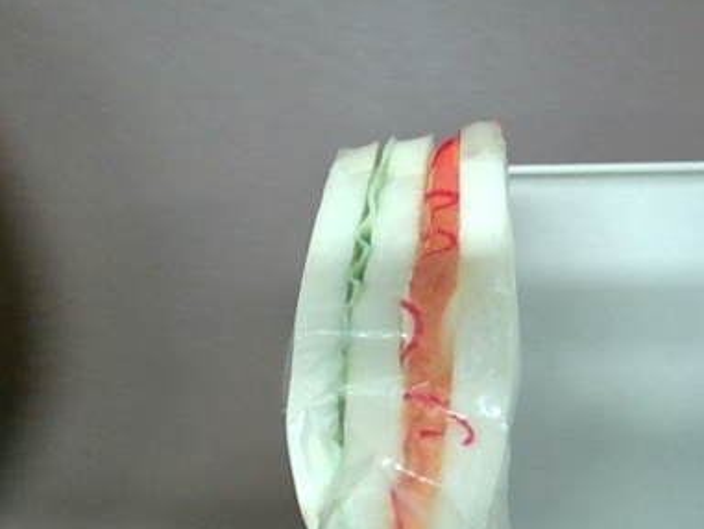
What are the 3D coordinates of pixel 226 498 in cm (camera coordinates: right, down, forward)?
(-5.9, 11.1, 33.9)

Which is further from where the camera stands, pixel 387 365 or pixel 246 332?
pixel 246 332

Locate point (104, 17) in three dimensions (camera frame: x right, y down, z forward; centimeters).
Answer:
(-9.8, -9.8, 31.6)

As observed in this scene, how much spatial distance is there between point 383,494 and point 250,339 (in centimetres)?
19.9

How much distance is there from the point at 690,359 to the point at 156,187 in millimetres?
240

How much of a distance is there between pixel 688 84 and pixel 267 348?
208 mm

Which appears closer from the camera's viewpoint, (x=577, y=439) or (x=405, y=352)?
(x=405, y=352)

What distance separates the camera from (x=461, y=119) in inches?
11.69

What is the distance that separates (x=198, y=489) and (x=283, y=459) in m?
0.044

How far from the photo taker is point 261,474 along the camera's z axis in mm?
334

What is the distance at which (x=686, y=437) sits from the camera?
0.969ft

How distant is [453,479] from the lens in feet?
0.435

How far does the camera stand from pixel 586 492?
30.7 centimetres

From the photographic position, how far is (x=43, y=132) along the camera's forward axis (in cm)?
32.7

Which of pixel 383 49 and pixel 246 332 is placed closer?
pixel 383 49

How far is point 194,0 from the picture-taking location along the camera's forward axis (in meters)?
0.309

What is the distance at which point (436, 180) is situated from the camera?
0.182 m

